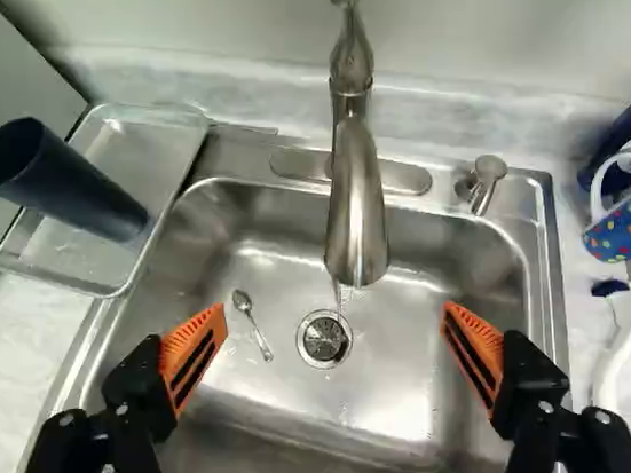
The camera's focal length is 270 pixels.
Prompt: Determine the distance from the white-handled brush at [613, 372] to the tray at [57, 263]. I need it in centimetres. Format: JSON
Response: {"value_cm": 75.9}

Prompt: Looking at this photo, what's the depth of the tray at [57, 263] in centimetres? Format: JSON
Response: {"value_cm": 42.7}

Prompt: Which has the larger depth value, the white-handled brush at [613, 372] or the small spoon at [254, 324]? Format: JSON
Response: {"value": "small spoon"}

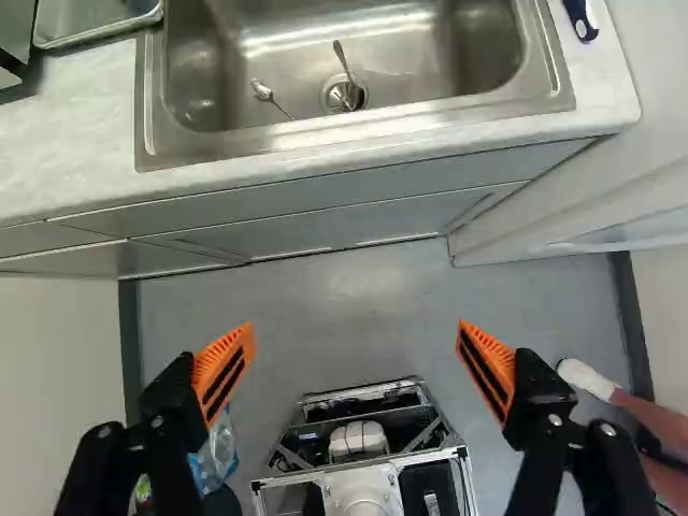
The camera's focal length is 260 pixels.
Prompt: Determine the distance from the sink at [199, 81] to the tray at [109, 28]. I need it in centimetres. Format: JSON
Response: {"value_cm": 14.6}

Prompt: Looking at this photo, what's the depth of the tray at [109, 28] in centimetres? Format: JSON
Response: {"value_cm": 38.3}

Prompt: Which has the larger depth value, the spot at pixel [645, 194] or the sink at [199, 81]? Format: JSON
Response: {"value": "sink at [199, 81]"}

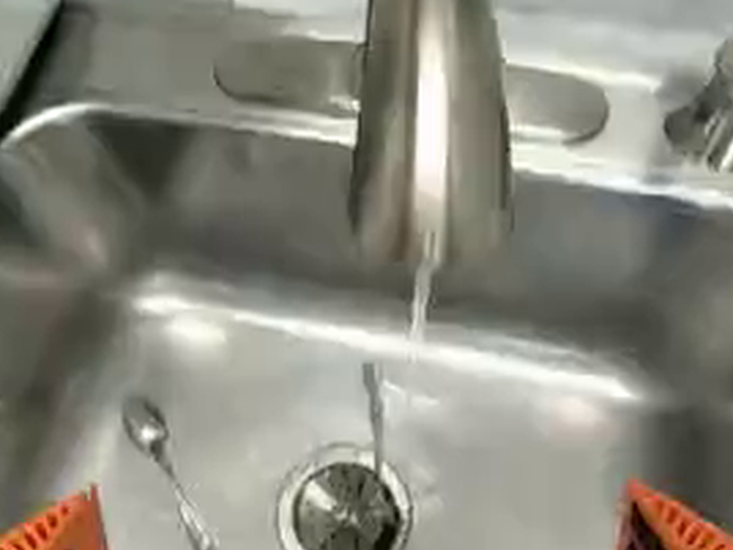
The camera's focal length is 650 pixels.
Prompt: Determine the distance from the faucet at [428, 80] to the small spoon at [146, 428]. I need it in centimetres. Format: JSON
Response: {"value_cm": 45.8}

Prompt: Looking at this photo, what's the depth of the faucet at [428, 80] in centimetres? Format: JSON
Response: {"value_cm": 19.6}

Prompt: Which has the larger depth value, the small spoon at [146, 428] or the spot at pixel [559, 154]? Format: JSON
Response: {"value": "small spoon at [146, 428]"}

